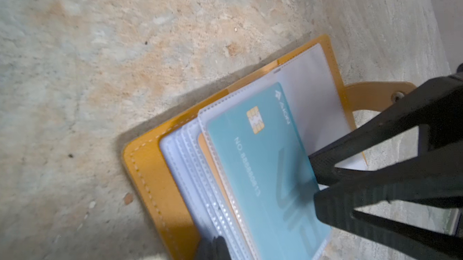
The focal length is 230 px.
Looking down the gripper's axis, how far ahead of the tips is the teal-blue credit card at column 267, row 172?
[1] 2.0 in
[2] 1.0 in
2
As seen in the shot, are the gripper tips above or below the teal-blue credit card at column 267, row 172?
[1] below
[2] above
1
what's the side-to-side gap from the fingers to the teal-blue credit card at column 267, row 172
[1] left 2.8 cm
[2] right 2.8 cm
2
